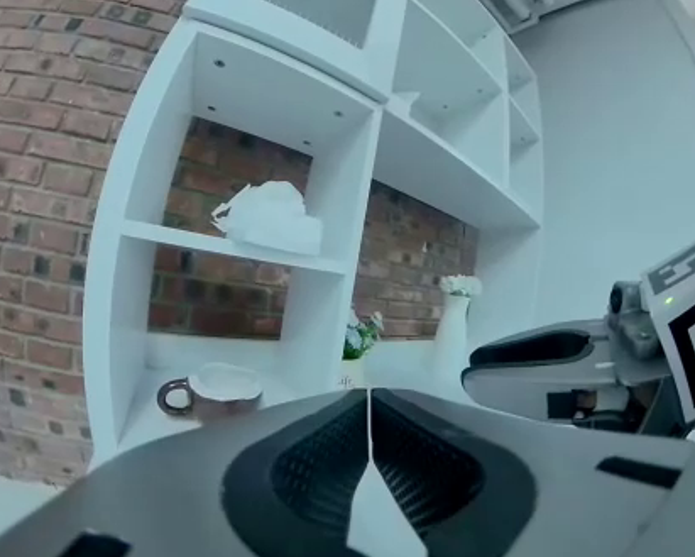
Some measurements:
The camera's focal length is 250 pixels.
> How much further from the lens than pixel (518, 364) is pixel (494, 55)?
412 mm
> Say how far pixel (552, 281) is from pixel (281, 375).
814 mm
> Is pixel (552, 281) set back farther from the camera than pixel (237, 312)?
yes
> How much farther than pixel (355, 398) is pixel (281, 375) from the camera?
382 mm
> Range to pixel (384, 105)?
340 mm
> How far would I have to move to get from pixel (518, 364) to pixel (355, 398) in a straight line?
113 mm
